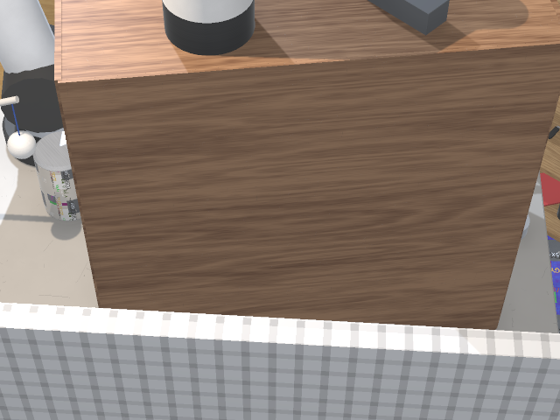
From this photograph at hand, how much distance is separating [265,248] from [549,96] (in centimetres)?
35.4

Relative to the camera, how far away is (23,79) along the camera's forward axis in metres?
1.522

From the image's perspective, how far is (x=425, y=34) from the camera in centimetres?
109.5

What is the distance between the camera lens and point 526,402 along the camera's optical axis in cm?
77.2

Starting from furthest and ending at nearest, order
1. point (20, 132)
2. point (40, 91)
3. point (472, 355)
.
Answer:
point (40, 91) > point (20, 132) > point (472, 355)

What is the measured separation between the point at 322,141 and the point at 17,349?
0.477m

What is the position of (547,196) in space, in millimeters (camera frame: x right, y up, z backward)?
(634, 32, -2687)

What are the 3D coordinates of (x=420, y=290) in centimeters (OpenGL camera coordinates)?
(17.0, -9.7, -137.2)

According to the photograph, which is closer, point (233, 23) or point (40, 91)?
point (233, 23)

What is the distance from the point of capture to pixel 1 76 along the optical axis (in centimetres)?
200.8

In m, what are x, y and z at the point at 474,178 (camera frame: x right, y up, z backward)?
(0.211, 0.035, -1.226)

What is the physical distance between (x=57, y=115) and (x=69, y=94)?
1.730 feet

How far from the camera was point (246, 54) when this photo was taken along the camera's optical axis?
107.7 centimetres

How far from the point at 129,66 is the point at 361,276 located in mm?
419

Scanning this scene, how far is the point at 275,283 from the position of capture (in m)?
1.326

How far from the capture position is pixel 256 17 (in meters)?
1.112

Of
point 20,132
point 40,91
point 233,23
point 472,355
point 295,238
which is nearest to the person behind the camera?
point 472,355

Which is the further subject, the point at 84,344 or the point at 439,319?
the point at 439,319

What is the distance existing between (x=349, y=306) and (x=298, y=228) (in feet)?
0.562

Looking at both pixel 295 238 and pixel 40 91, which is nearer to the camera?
pixel 295 238

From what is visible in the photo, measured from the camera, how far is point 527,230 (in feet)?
5.119

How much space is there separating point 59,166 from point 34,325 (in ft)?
2.536

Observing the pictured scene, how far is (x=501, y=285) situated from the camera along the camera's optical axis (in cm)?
138.7
